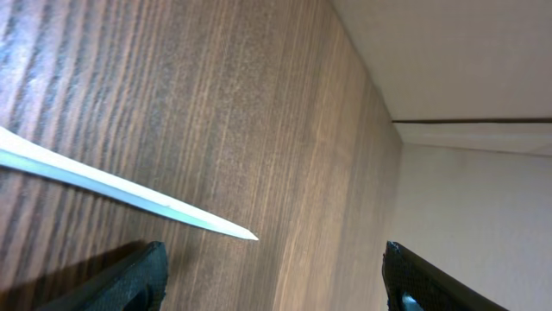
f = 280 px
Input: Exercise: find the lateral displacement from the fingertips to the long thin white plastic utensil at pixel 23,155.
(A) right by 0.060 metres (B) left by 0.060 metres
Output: (B) left by 0.060 metres
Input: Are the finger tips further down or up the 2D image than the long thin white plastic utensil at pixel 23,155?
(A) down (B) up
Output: (A) down
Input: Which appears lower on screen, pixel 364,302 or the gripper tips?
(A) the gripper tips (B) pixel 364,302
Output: (B) pixel 364,302
